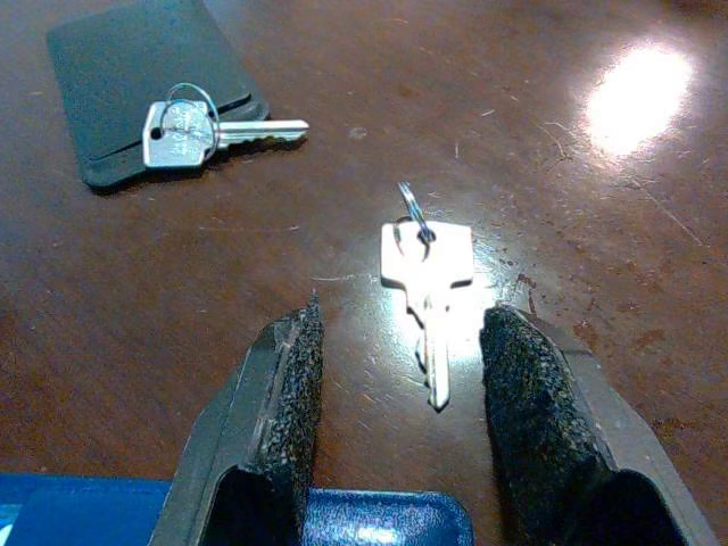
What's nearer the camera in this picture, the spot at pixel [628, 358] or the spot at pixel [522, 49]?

spot at pixel [628, 358]

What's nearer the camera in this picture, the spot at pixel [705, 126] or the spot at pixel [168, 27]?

spot at pixel [705, 126]

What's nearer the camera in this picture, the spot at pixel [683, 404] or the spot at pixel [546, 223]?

spot at pixel [683, 404]

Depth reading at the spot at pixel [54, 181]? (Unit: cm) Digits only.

16.0

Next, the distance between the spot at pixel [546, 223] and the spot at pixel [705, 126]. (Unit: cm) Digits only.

7.4

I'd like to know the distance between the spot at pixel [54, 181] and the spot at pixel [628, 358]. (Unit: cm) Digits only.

18.8

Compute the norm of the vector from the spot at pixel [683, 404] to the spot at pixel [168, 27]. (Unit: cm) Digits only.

22.9

